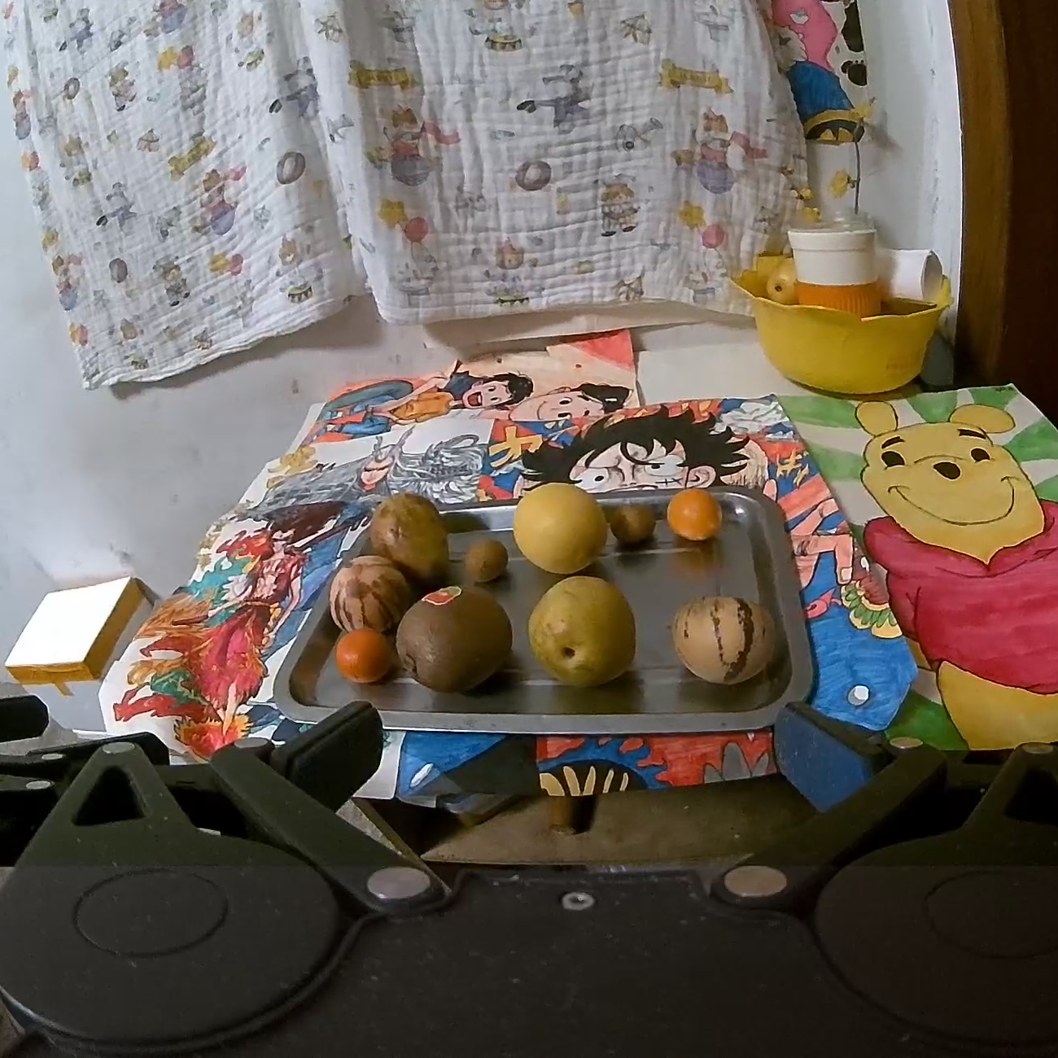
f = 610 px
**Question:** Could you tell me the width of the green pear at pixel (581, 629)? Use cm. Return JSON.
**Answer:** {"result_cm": 5.3}

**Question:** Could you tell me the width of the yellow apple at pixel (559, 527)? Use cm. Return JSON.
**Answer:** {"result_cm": 6.1}

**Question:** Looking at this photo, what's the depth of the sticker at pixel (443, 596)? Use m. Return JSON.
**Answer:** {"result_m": 0.317}

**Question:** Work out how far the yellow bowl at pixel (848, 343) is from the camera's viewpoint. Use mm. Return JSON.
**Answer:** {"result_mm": 452}

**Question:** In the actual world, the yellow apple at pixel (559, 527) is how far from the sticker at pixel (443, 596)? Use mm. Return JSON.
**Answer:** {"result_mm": 87}

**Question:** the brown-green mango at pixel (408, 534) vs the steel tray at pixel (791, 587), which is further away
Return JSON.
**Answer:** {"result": "brown-green mango"}

